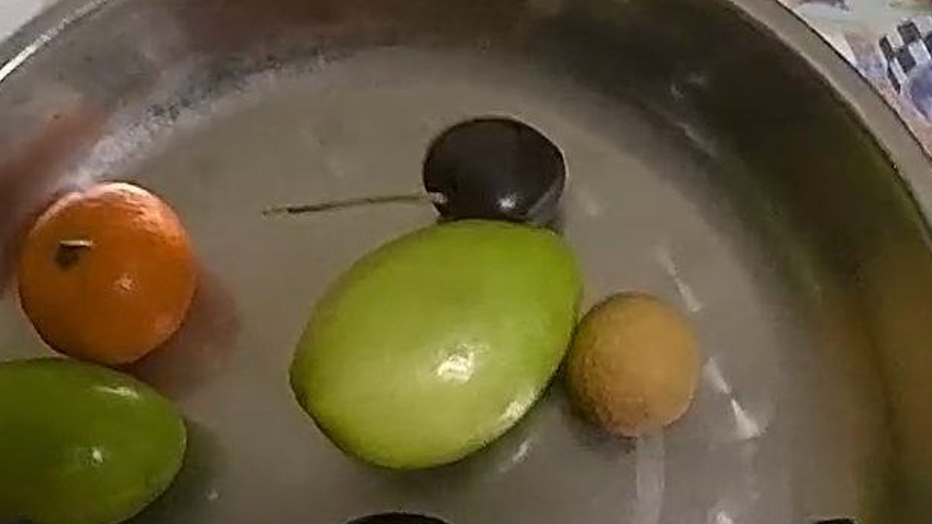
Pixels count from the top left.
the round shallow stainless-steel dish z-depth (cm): 21.2
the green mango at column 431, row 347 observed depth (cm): 15.2
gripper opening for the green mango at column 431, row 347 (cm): 5.2
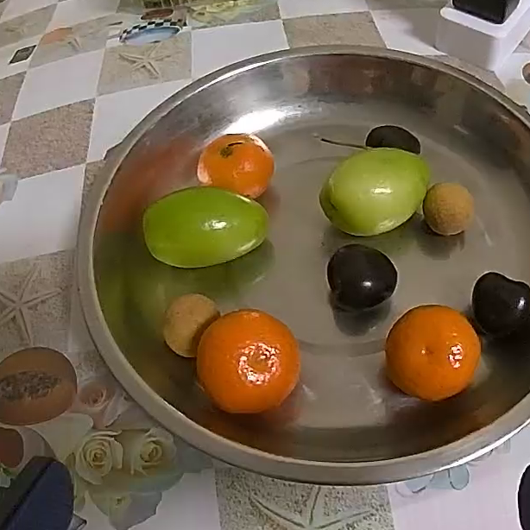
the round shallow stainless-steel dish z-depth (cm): 20.9
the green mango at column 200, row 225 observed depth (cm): 22.8
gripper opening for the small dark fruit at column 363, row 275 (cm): 3.0
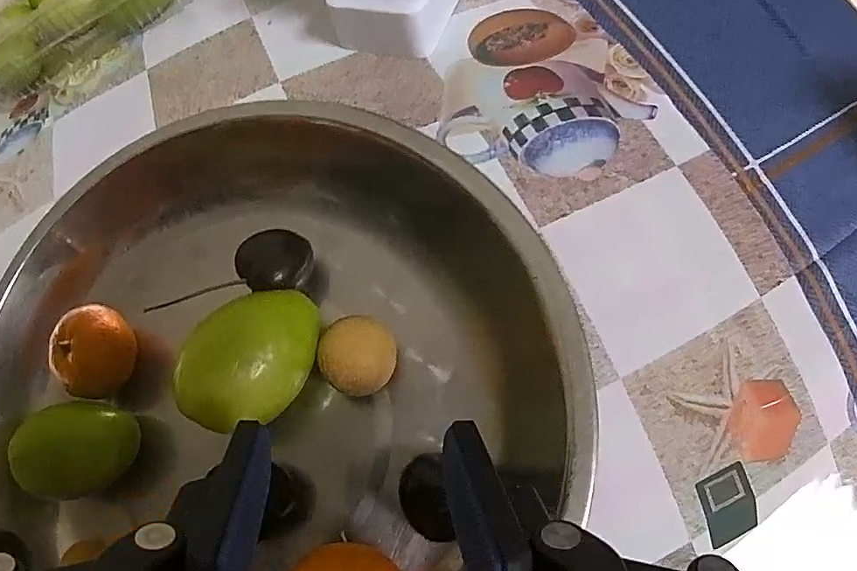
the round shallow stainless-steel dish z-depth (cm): 18.6
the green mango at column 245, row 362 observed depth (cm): 15.9
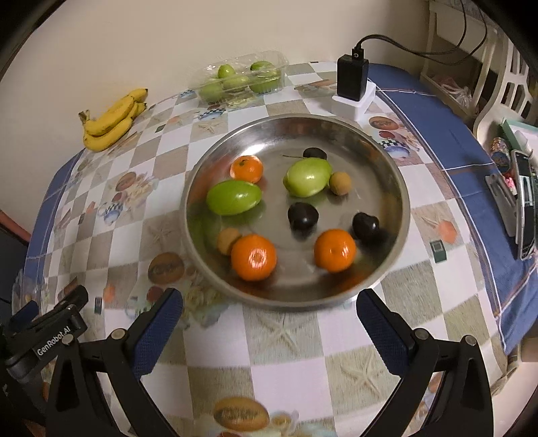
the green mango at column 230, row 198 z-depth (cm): 20.3
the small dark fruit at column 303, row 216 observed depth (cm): 18.7
